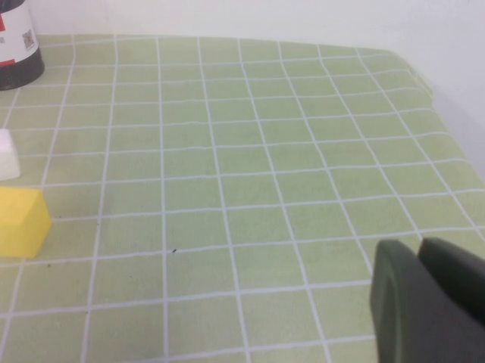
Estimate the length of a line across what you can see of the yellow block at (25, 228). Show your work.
Actual size ≈ 4.9 cm
Opposite edges: (25, 187), (25, 258)
Size in pixels = 258 − 187 = 71 px
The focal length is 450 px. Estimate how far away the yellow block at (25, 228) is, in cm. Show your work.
Depth = focal length × actual size / size in pixels = 450 × 4.9 / 71 = 31.1 cm
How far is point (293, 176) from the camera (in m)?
0.405
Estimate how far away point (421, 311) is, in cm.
8.1
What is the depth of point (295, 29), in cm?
56.1
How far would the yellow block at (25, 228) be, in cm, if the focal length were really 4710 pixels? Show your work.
Depth = focal length × actual size / size in pixels = 4710 × 4.9 / 71 = 325.1 cm
